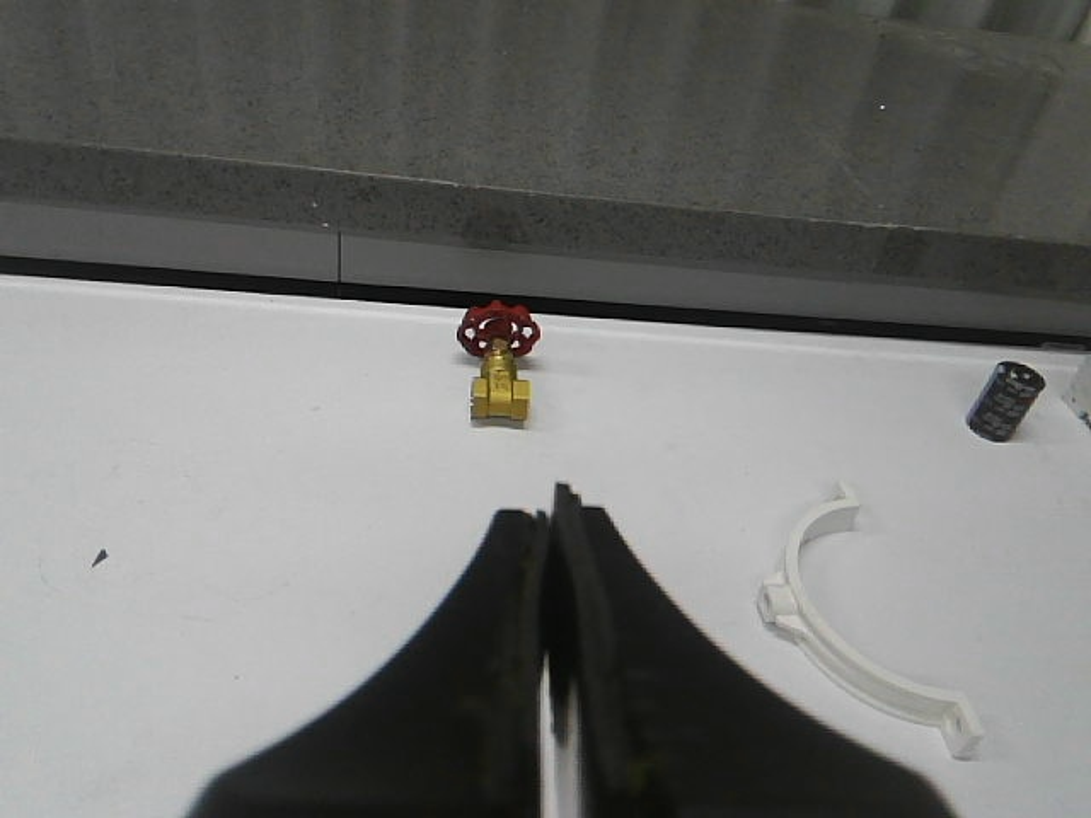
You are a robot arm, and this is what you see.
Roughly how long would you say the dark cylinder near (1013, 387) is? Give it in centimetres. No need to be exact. 5
